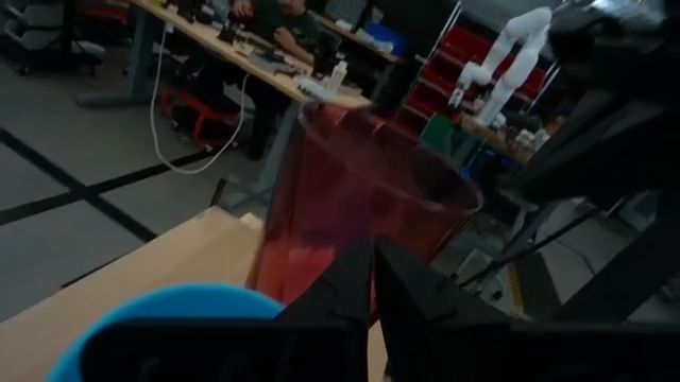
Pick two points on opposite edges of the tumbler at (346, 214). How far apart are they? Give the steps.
True size ≈ 7.8 cm
Edge pixels: (274, 188), (440, 248)
Apparent size = √((440 - 274)² + (248 - 188)²) = 177 px
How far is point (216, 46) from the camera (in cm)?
167.4
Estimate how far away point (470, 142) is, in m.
1.979
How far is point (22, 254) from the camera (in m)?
1.245
